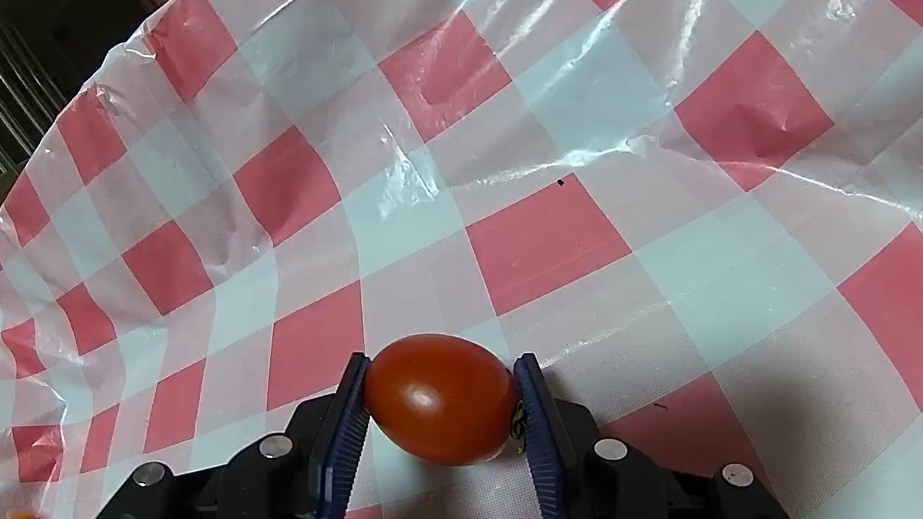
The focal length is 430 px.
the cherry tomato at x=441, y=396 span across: 4 cm
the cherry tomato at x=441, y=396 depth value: 10 cm
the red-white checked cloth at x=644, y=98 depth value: 17 cm
